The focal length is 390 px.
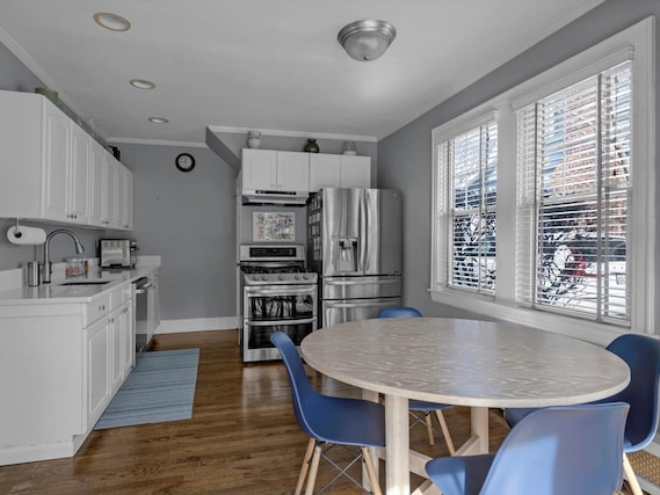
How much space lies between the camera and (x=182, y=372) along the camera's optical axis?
12.0 feet

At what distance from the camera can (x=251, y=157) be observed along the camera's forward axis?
4295mm

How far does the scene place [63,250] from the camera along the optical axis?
3.61 meters

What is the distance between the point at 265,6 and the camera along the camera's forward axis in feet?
7.23

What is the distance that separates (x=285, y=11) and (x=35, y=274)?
2.43 meters

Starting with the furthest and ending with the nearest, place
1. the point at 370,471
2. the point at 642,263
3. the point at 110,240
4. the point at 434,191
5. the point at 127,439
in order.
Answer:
the point at 110,240 → the point at 434,191 → the point at 127,439 → the point at 642,263 → the point at 370,471

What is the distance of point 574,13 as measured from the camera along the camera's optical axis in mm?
2272

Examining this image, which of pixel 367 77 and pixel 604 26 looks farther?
pixel 367 77

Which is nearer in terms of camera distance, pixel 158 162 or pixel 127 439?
pixel 127 439

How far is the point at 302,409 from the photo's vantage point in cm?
157

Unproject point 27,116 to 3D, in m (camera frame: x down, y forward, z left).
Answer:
(-0.81, 2.37, 1.87)

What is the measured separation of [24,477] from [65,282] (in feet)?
5.19

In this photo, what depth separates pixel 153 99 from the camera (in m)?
3.59

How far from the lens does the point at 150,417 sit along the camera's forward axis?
273 cm

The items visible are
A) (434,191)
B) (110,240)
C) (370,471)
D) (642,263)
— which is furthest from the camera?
(110,240)

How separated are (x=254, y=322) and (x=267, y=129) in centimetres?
219

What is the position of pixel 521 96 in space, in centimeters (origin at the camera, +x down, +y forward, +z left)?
(-102, 269, -129)

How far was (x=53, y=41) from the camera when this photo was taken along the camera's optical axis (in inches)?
100

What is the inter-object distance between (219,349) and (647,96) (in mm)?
4233

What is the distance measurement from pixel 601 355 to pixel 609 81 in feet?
4.89

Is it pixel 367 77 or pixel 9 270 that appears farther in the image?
pixel 367 77

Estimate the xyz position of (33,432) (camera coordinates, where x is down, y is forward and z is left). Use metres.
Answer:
(1.03, 2.13, 1.65)

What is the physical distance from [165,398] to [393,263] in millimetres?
2564
